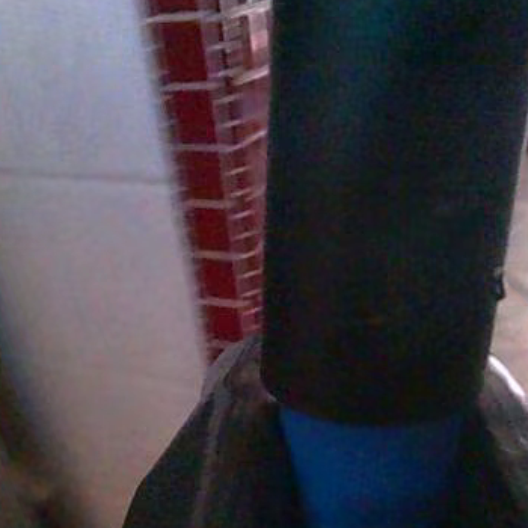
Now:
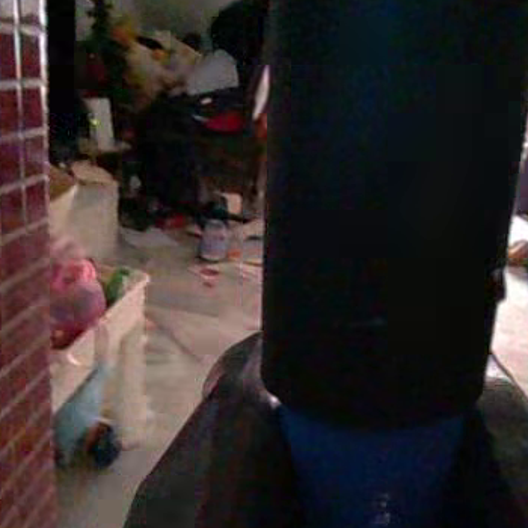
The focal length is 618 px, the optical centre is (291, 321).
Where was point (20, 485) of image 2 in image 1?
hidden
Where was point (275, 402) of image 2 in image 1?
on the gripper
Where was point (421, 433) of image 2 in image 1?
on the gripper
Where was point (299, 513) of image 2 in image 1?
on the gripper
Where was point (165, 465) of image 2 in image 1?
on the gripper
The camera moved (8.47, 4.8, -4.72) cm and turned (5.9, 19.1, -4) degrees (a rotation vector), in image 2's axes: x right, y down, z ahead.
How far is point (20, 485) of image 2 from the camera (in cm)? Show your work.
Same point in image 1: hidden, so can't triangulate
Estimated depth ~ 76.6 cm
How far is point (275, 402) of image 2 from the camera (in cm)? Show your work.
Same point in image 1: it moves with the camera, so can't triangulate
Estimated depth ~ 7.2 cm
